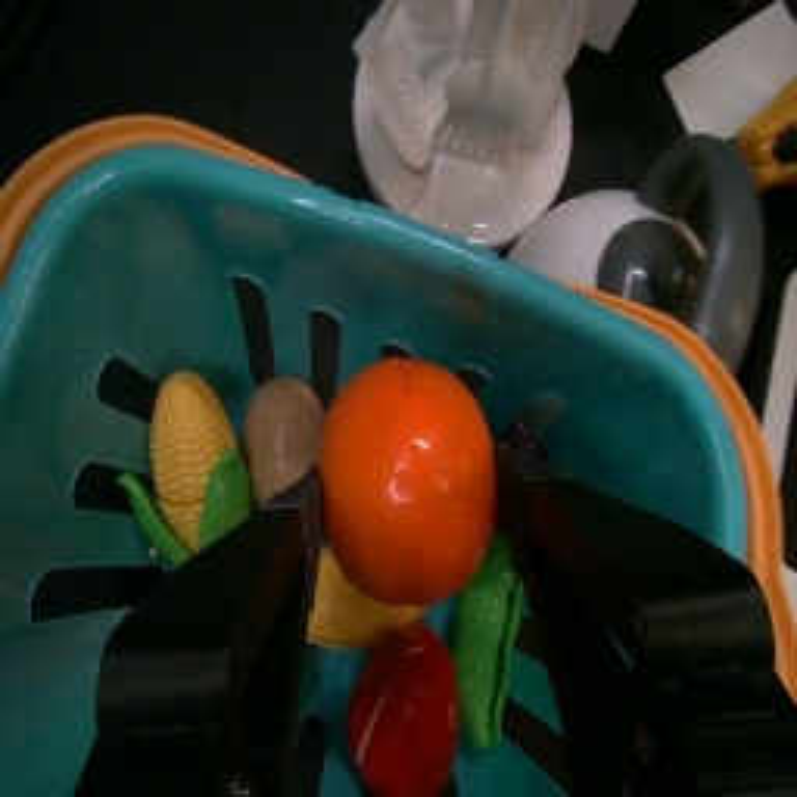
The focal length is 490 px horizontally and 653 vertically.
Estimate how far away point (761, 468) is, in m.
0.159
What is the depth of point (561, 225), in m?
0.244
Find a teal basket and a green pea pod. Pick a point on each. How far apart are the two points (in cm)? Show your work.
Teal basket: pixel (147, 263), depth ≈ 16.9 cm
Green pea pod: pixel (487, 611), depth ≈ 23.3 cm
Difference across the image ≈ 17.3 cm
Depth difference = 23.3 - 16.9 = 6.4 cm
Straight-line distance = √(difference across the image² + depth difference²) = √(17.3² + 6.4²) = 18.4 cm
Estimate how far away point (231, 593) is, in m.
0.082
